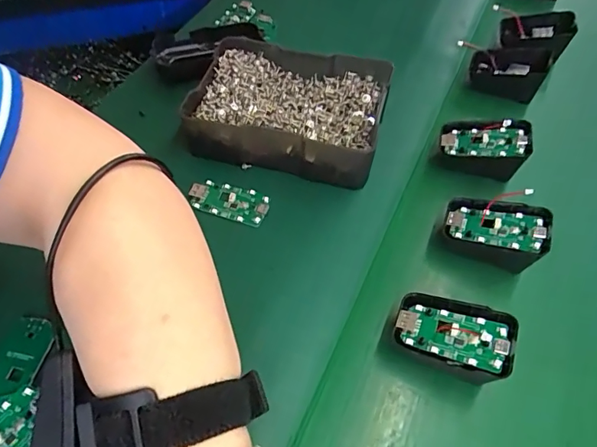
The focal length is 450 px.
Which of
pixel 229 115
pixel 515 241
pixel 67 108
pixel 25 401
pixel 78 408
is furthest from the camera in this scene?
pixel 229 115

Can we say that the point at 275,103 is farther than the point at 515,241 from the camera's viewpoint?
Yes

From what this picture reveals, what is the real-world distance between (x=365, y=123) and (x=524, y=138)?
0.128 metres

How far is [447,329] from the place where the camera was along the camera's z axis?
29.1 cm

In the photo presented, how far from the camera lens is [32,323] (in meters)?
0.292

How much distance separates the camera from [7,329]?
0.943 feet

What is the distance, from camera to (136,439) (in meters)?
0.172

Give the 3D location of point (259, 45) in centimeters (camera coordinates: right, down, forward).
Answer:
(-3.6, -16.4, 41.2)

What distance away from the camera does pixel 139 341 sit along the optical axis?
0.185 m

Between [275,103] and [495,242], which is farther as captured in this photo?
[275,103]

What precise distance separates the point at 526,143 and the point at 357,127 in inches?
5.33

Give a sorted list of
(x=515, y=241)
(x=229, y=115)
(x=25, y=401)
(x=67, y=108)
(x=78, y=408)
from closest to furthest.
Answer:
(x=78, y=408) < (x=67, y=108) < (x=25, y=401) < (x=515, y=241) < (x=229, y=115)

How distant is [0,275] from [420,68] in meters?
0.448

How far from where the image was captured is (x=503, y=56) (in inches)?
18.14

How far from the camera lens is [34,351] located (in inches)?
11.15

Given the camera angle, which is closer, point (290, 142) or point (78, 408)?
point (78, 408)

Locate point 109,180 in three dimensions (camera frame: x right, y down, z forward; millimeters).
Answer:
(-88, -20, 205)

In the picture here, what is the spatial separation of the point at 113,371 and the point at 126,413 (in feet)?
0.058

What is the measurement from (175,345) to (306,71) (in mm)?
306

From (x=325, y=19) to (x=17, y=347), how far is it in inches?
25.04

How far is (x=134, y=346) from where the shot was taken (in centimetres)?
18.5

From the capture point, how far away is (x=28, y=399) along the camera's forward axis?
0.263 metres

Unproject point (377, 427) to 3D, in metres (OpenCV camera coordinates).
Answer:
(0.049, 0.126, 0.280)
